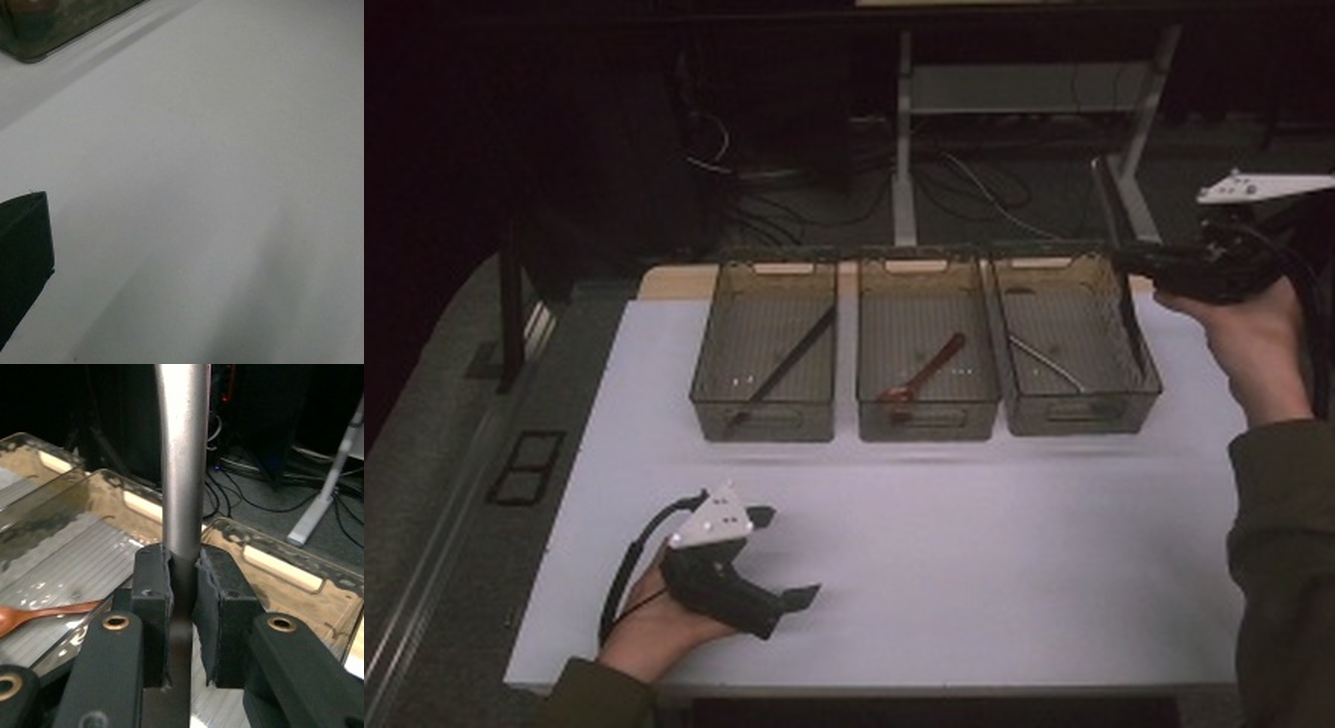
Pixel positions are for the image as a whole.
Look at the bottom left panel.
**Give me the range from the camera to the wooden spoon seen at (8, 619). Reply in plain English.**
From the lens, the wooden spoon seen at (8, 619) is about 31.4 cm away.

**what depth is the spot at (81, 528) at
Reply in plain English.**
The scene depth at the spot at (81, 528) is 43.8 cm.

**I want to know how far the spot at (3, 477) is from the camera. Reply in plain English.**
The estimated depth of the spot at (3, 477) from the camera is 49.4 cm.

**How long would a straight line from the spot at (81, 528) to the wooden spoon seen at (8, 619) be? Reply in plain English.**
From the spot at (81, 528) to the wooden spoon seen at (8, 619) it is 16.2 cm.

